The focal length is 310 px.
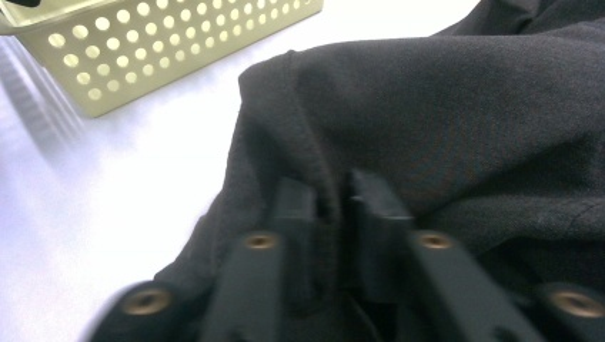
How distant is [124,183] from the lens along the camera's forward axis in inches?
8.66

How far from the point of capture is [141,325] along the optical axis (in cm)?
5.2

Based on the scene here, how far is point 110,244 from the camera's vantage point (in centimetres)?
19.5

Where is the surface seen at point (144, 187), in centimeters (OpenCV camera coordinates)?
(-11.1, 1.1, 21.9)

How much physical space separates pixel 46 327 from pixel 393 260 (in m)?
0.197

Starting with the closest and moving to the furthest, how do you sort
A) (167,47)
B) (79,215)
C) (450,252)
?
(450,252) < (79,215) < (167,47)

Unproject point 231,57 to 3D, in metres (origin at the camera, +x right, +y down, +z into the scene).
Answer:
(-0.069, -0.111, 0.303)

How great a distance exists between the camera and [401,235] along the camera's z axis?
0.071 metres

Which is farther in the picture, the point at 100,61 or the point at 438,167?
the point at 100,61

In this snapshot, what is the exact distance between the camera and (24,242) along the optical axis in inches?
7.64

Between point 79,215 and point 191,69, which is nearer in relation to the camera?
point 79,215

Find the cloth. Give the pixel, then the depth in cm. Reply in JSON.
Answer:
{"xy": [428, 121], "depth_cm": 8.9}

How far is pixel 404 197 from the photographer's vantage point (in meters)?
0.092

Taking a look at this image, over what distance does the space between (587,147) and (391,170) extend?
0.153 feet

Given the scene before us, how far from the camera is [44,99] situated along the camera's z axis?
0.880ft

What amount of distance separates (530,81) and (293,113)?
2.46 inches

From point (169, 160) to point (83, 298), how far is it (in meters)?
0.102

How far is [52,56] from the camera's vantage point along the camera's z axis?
205 mm
